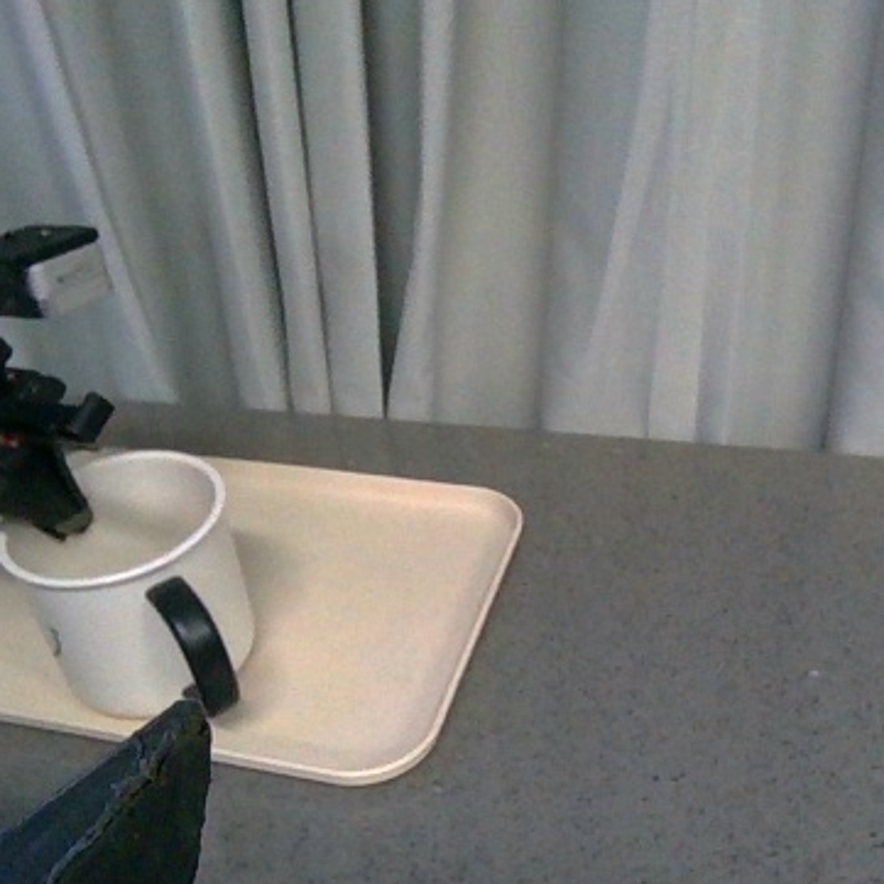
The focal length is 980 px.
(1) Horizontal alignment with the mug requires moving which way, left or right?
Solution: left
(2) Tell me the along-axis distance from the gripper's tips to the mug. (Unit: centimeters)
Solution: 25.3 centimeters
